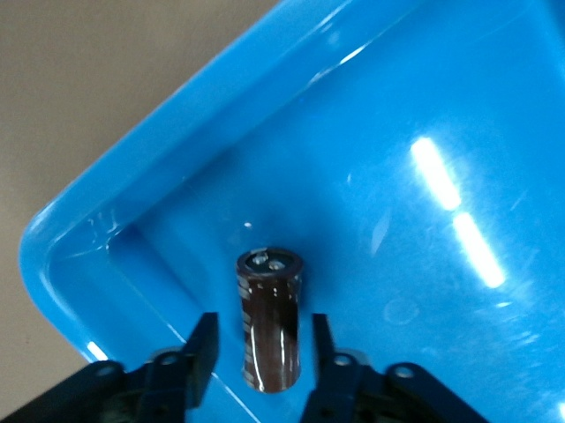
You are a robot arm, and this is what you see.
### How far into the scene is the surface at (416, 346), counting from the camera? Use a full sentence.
The surface at (416, 346) is at a depth of 17.1 cm.

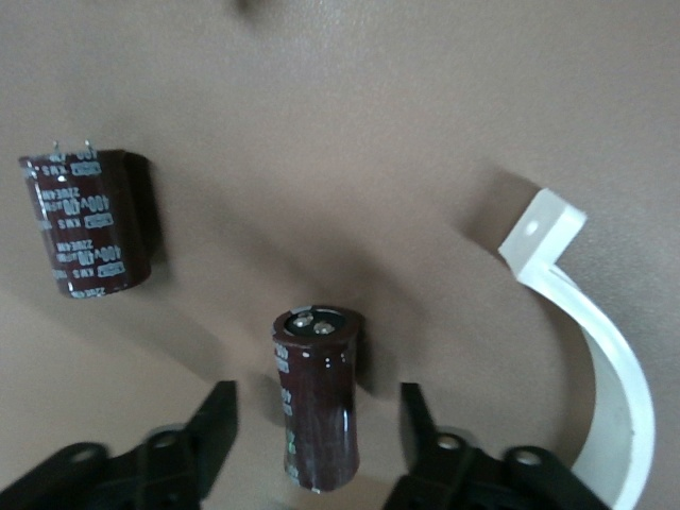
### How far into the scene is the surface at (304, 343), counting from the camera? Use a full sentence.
The surface at (304, 343) is at a depth of 13.2 cm.

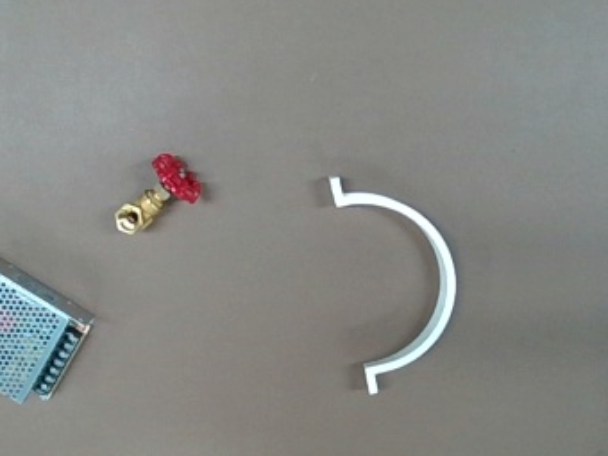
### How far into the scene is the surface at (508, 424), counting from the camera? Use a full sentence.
The surface at (508, 424) is at a depth of 66.4 cm.

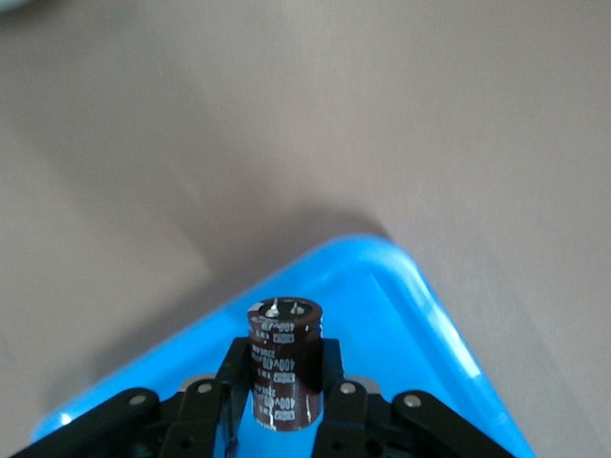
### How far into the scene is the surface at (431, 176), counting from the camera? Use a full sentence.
The surface at (431, 176) is at a depth of 20.4 cm.

